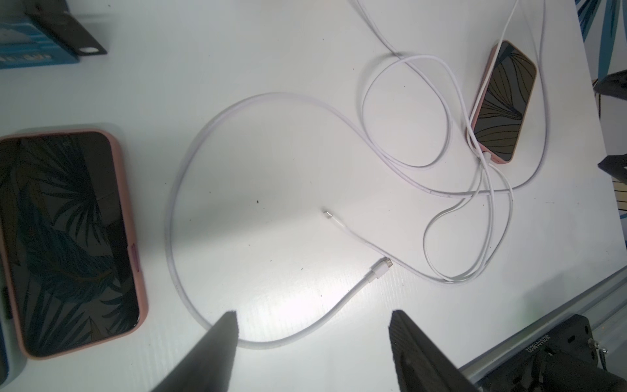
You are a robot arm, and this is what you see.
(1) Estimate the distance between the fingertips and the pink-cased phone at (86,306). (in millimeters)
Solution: About 184 mm straight-line.
